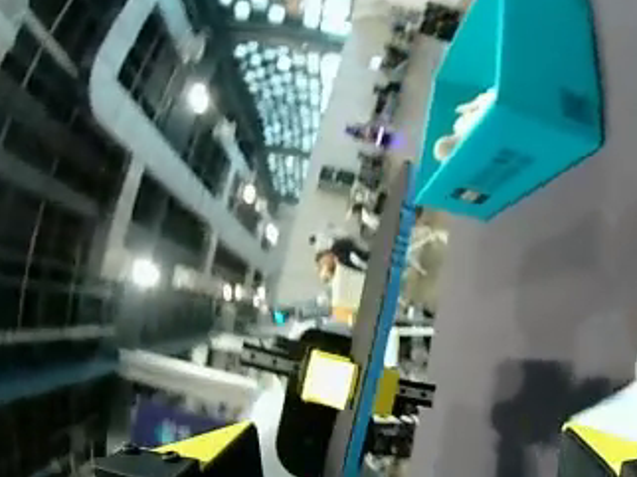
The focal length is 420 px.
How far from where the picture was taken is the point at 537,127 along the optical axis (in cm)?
40.0

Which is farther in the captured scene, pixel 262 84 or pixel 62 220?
pixel 262 84

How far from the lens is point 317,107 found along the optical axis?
25.338 feet

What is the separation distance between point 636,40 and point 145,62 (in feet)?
23.046

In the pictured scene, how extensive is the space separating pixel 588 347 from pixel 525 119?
0.251 meters

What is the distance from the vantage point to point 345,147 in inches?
279.36

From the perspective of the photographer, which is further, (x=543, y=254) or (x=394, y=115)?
(x=394, y=115)

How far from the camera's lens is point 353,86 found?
6863 mm

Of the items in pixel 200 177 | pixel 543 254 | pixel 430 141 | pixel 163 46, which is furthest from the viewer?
pixel 200 177

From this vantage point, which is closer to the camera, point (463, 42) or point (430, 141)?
point (463, 42)

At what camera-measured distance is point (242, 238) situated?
320.57 inches

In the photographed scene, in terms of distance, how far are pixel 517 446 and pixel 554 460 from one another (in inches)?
3.59

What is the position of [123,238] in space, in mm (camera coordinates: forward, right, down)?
(6519, -3324, -68)

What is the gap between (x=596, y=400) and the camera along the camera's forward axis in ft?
1.008

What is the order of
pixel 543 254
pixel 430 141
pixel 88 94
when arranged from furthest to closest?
pixel 88 94, pixel 430 141, pixel 543 254

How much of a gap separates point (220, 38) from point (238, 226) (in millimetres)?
3698

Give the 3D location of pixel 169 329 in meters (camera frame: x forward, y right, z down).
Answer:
(7.597, -2.953, 1.660)

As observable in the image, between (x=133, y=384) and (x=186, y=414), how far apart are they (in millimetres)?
6052

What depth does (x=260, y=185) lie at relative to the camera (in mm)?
8242

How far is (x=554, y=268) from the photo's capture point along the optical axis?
0.447m

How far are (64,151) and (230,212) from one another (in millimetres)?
3773

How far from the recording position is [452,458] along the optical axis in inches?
24.72

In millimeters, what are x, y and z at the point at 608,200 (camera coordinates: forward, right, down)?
(358, 298, -47)
